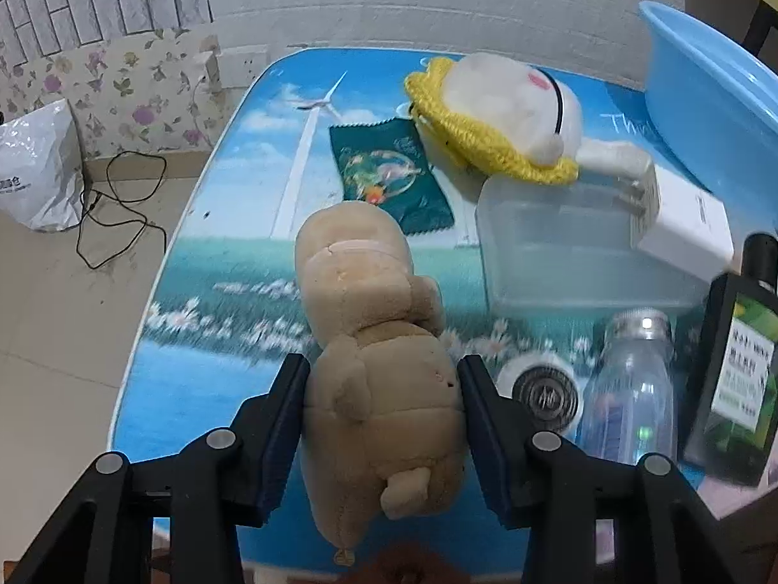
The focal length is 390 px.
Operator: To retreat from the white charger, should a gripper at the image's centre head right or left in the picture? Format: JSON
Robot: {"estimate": "left"}
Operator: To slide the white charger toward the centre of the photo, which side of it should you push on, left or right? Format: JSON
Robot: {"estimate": "right"}
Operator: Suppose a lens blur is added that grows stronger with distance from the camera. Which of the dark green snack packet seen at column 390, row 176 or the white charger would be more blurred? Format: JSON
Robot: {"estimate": "the dark green snack packet"}
